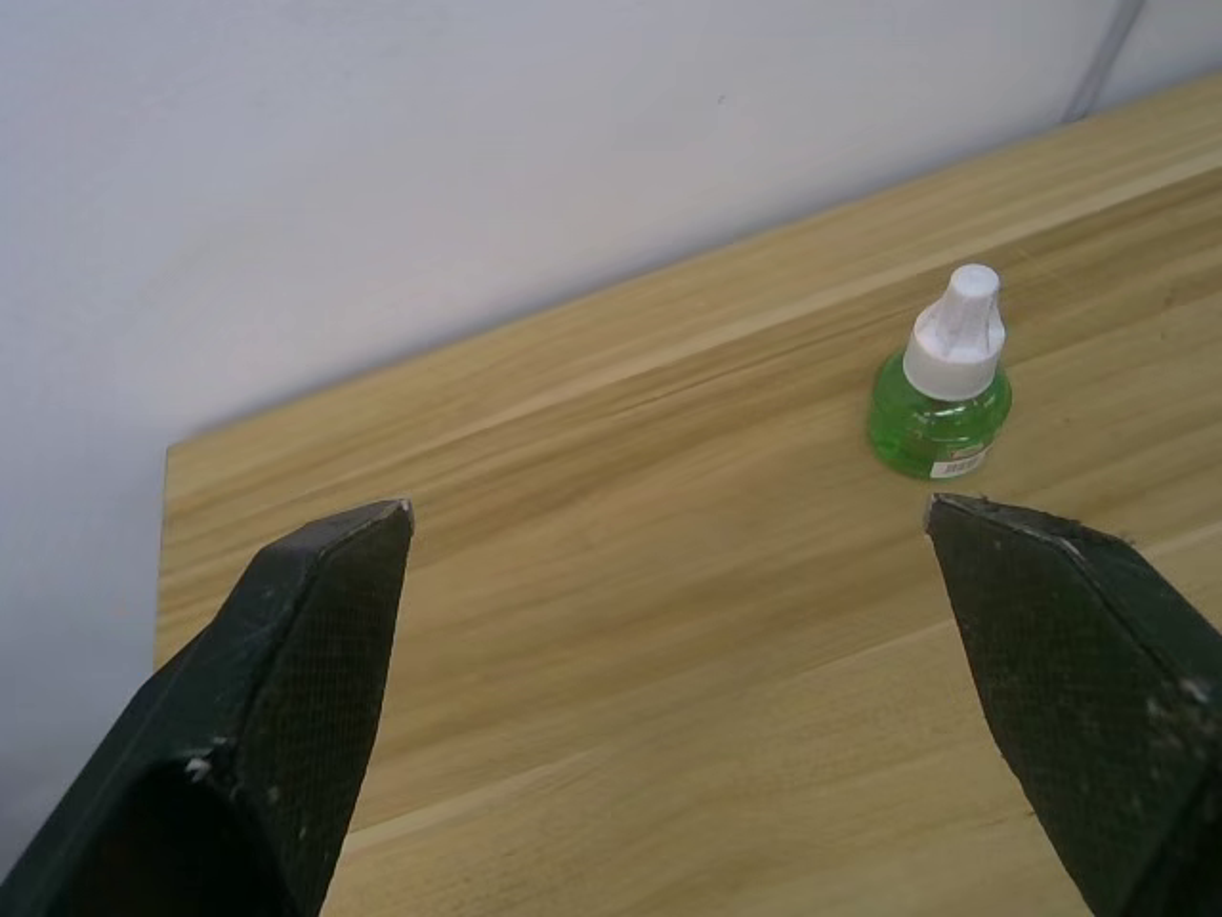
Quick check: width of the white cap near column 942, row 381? ~2.7 cm
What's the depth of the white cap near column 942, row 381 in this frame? ~24.4 cm
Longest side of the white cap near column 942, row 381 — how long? ~4.5 cm
